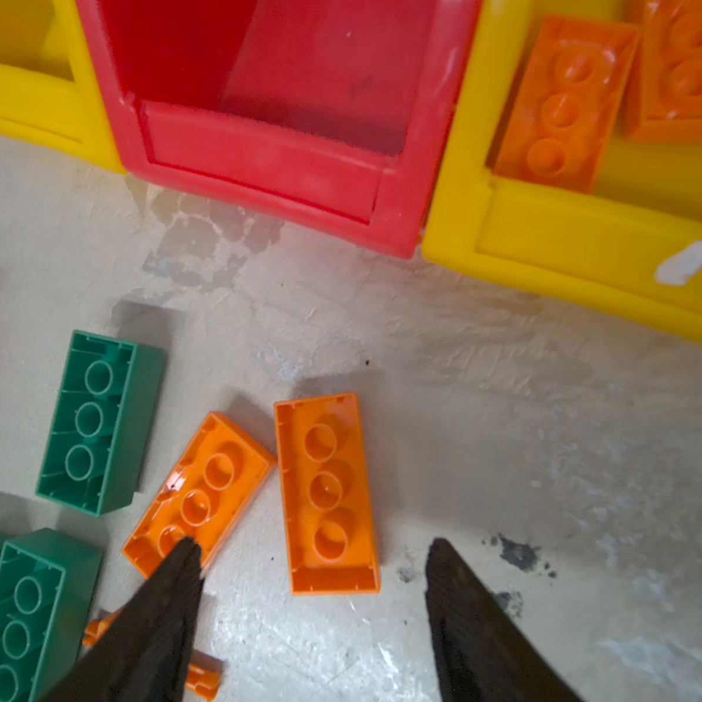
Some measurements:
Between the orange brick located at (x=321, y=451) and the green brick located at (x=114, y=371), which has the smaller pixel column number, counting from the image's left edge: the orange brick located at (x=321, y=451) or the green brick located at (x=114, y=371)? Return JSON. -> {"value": "the green brick"}
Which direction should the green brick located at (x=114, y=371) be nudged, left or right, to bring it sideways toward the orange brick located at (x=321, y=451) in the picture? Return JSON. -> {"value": "right"}
